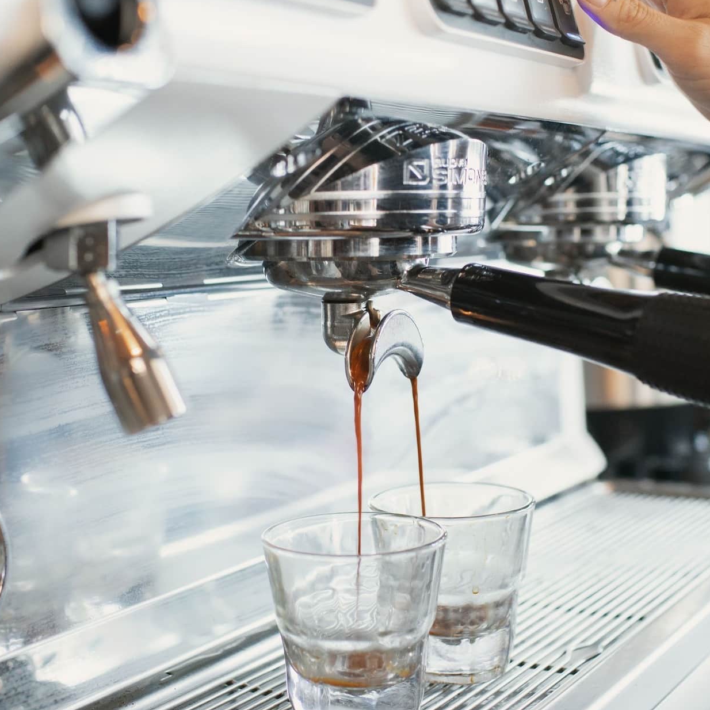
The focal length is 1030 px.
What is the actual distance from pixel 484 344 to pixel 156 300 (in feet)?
1.15

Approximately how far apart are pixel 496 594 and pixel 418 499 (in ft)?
0.26

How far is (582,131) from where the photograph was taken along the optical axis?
20.4 inches

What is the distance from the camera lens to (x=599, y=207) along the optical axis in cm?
65

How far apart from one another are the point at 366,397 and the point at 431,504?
0.13m

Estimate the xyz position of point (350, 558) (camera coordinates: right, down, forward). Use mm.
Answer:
(-2, 86, 434)

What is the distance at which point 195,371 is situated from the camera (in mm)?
575

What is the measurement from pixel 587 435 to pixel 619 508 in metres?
0.09

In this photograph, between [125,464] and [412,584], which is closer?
[412,584]

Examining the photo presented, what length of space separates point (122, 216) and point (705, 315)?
20cm

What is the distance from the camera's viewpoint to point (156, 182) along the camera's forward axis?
1.12 ft

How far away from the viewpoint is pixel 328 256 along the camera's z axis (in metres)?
0.45

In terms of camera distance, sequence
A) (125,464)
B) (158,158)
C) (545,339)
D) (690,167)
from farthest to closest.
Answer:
(690,167) → (125,464) → (545,339) → (158,158)

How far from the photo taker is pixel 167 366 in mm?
326

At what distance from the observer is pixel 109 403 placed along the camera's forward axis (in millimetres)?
529

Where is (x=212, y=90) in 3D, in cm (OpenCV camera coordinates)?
(-4, -8, 31)

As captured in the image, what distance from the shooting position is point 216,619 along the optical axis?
1.88 ft

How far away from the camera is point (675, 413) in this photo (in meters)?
1.30

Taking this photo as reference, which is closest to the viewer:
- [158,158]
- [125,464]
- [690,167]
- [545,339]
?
[158,158]

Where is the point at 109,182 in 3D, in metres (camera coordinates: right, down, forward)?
(-0.08, -0.05, 0.33)

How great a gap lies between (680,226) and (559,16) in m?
0.95

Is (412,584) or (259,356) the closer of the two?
(412,584)

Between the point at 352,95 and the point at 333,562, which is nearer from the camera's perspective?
the point at 352,95
